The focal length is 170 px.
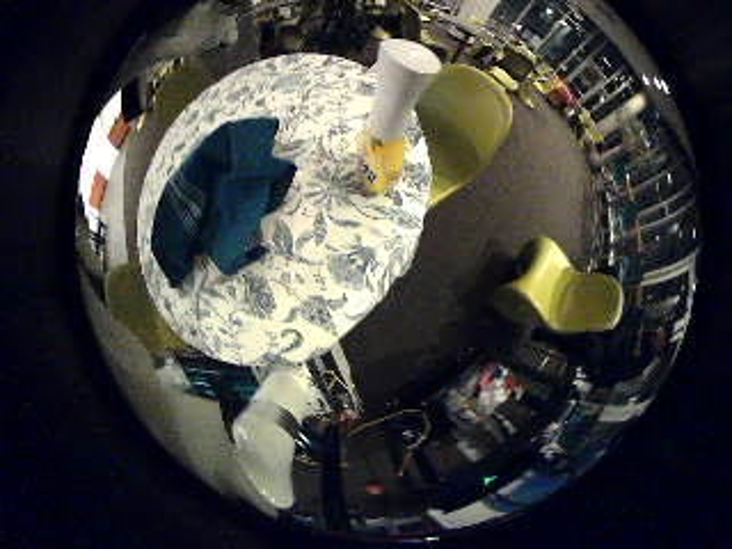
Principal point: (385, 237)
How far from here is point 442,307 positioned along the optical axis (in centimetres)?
119.0

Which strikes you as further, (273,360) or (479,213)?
(479,213)

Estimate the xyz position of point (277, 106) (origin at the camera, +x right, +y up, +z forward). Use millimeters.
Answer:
(-297, 326, 346)

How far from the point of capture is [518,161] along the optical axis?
1.736 meters

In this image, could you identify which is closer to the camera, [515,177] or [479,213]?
[479,213]

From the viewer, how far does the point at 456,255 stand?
1.301m

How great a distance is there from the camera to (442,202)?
1.375 metres

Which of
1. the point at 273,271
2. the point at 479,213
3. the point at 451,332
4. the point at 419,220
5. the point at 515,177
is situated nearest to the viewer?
the point at 273,271

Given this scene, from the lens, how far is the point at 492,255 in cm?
137.5

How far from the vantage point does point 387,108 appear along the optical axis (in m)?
0.156

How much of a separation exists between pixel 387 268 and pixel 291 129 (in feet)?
1.264

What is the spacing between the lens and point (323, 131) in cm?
35.1

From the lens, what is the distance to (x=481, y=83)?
48.9cm

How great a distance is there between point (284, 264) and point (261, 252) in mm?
53

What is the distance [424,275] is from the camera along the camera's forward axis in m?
1.214

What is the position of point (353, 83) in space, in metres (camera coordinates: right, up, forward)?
(-0.105, 0.426, 0.407)

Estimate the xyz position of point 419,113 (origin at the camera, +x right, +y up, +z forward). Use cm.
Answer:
(14.8, 55.2, 72.8)

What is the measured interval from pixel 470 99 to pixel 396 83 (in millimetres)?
664

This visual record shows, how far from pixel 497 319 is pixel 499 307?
0.588ft

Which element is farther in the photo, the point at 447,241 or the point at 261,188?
the point at 447,241

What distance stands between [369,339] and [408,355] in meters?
0.317

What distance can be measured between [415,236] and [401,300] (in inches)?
36.97

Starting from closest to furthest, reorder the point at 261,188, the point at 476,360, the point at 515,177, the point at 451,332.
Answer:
the point at 261,188
the point at 476,360
the point at 451,332
the point at 515,177
